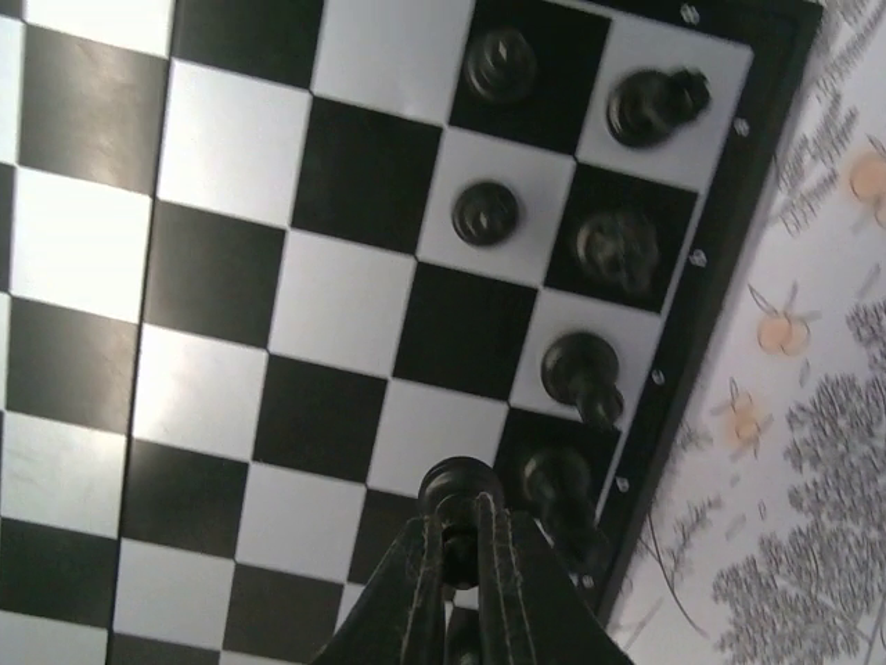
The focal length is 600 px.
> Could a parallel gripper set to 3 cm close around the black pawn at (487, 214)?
Yes.
